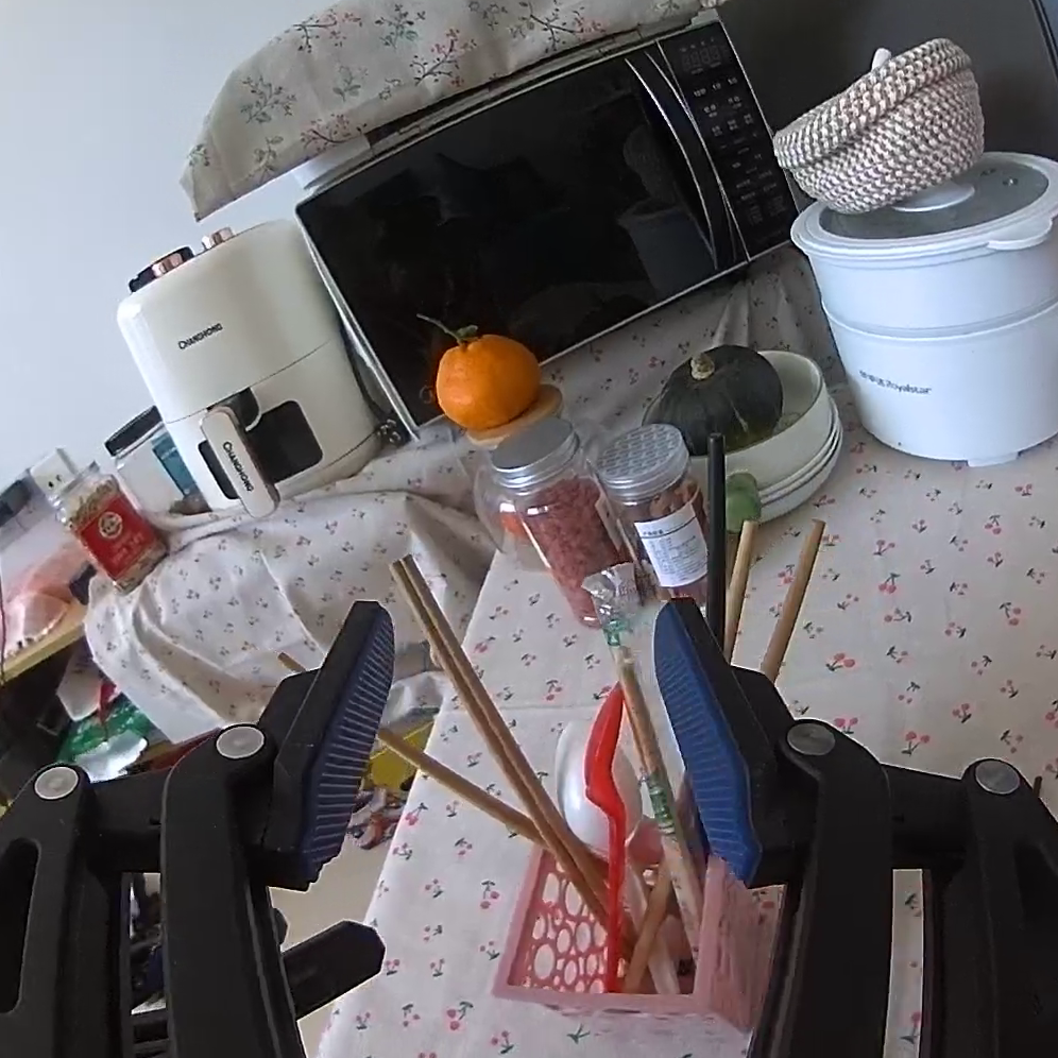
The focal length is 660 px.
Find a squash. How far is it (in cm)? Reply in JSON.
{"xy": [490, 375], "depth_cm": 49.1}
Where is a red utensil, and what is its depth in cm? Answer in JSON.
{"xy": [602, 739], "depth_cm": 19.3}
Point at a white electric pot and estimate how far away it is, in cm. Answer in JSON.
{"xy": [968, 322], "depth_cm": 33.9}
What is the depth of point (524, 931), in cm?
18.9
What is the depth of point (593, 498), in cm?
42.1
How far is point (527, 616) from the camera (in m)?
0.505
